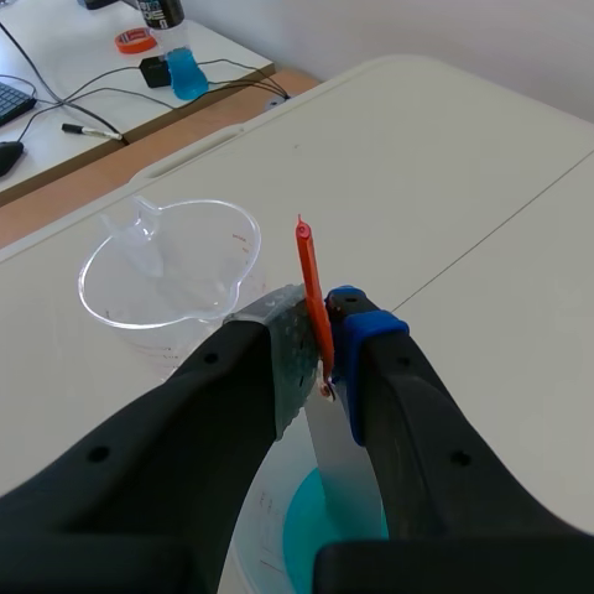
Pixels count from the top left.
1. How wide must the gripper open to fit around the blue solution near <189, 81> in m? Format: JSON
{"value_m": 0.057}
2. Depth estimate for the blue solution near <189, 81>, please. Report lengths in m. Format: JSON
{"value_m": 0.928}
